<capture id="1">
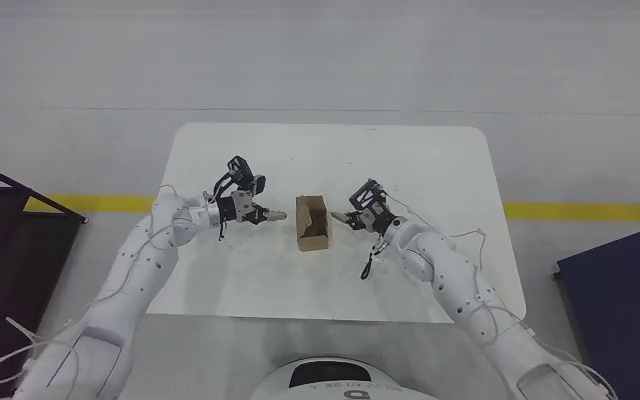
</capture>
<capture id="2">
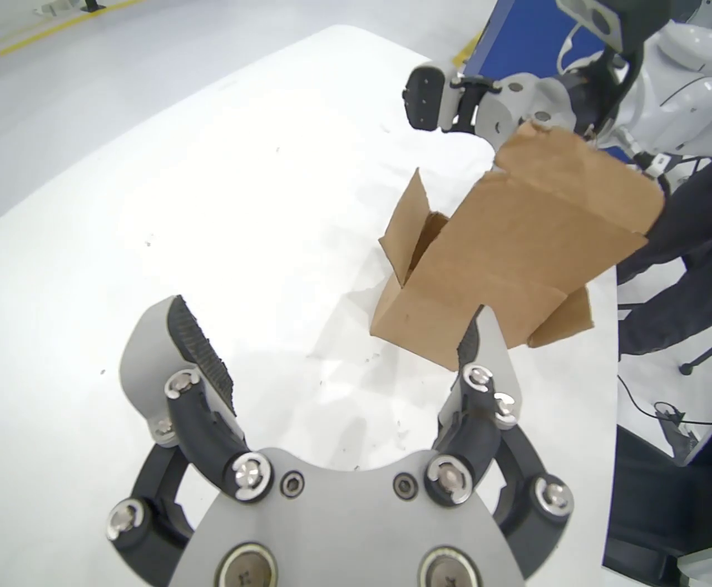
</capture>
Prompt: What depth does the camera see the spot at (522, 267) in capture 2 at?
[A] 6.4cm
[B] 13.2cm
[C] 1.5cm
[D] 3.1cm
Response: [B]

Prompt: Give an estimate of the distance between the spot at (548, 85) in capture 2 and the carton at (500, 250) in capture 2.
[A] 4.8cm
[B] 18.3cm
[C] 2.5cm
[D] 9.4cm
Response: [B]

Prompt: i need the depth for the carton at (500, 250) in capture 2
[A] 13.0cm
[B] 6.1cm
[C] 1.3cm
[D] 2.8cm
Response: [A]

